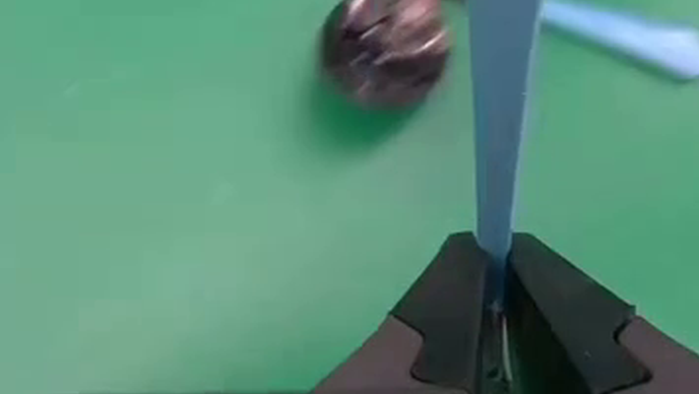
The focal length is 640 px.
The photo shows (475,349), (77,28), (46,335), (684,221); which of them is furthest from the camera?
(684,221)

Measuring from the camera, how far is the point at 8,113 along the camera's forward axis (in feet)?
0.64

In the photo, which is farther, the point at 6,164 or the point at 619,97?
the point at 619,97

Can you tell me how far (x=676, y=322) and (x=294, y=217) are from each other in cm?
14.4

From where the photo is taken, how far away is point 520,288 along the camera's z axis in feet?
0.27

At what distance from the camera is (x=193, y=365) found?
0.19 meters

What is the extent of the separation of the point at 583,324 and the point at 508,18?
4.0 cm

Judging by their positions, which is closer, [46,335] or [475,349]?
[475,349]

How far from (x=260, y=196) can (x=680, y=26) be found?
198 mm

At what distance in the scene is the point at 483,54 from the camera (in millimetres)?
85

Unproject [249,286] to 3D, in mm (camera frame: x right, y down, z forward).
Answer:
(-29, 26, 196)

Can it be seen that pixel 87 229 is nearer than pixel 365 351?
No

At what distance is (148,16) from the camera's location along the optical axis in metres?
0.21

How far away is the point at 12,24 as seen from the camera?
20.1 cm

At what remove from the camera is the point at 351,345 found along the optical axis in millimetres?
198

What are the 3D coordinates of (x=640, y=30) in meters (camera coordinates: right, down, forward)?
(0.124, -0.071, 0.254)

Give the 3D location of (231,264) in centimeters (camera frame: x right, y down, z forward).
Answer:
(-3.4, 2.0, 19.7)

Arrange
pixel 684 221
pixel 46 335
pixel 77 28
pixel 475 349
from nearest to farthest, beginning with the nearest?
pixel 475 349
pixel 46 335
pixel 77 28
pixel 684 221

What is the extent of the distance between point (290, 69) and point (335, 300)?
78 millimetres

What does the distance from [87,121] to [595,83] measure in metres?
0.18

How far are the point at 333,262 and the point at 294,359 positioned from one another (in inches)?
1.21

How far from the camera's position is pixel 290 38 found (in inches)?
8.69

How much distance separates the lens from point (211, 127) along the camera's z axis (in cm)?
20.6
